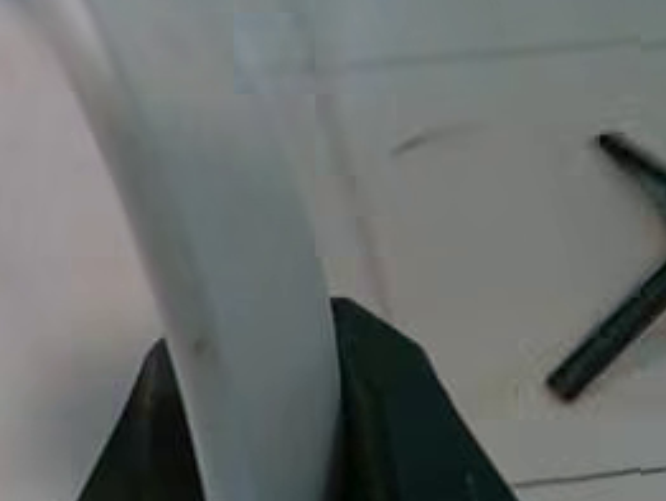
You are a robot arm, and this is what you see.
Seen from the camera, the surface at (260, 438) lies at a depth of 6.5 cm.
The surface at (258, 314) appears at a camera distance of 6.8 cm.
From the lens, the surface at (255, 281) is about 6.9 cm away.
The z-distance from the camera to the surface at (303, 499) is 7.2 cm.
Depth-wise, of the surface at (278, 237) and the surface at (657, 258), the nearer is the surface at (278, 237).
From where the picture was taken, the surface at (303, 375) is about 7.5 cm away.
